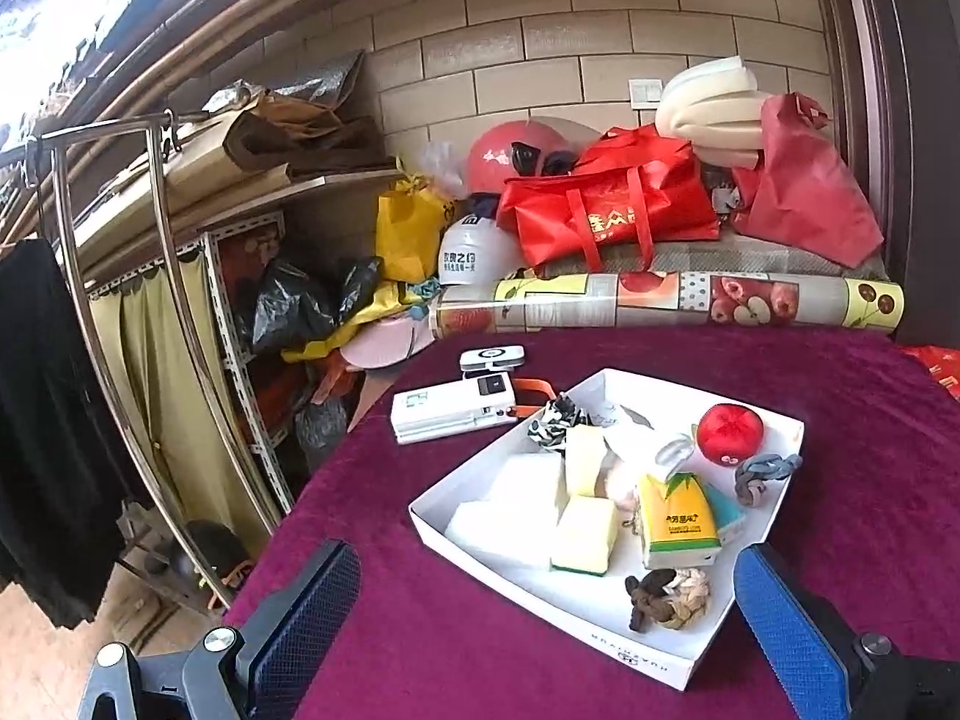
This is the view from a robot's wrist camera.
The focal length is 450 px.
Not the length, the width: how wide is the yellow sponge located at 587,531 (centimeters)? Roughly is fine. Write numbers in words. five centimetres
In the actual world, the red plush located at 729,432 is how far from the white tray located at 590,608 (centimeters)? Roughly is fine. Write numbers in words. twenty-one centimetres
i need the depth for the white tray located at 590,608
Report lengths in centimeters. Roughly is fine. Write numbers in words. thirty centimetres
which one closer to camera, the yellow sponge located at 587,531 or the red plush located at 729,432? the yellow sponge
